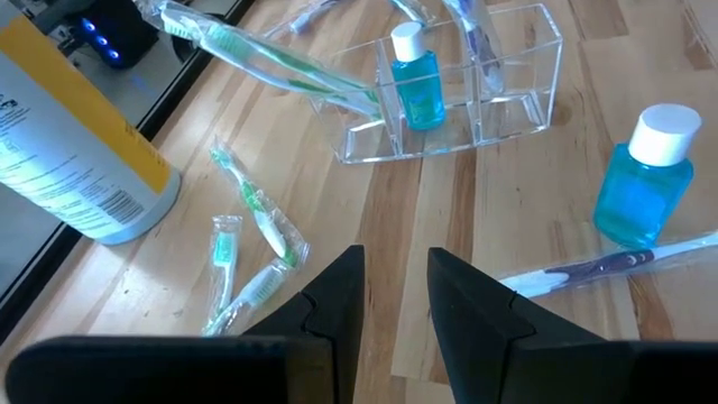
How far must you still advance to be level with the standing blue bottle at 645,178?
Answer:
0.084 meters
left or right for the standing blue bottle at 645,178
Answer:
right
